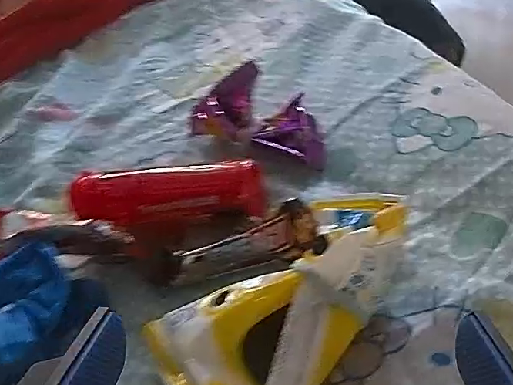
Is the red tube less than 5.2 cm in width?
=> yes
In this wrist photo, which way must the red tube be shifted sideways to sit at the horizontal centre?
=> right
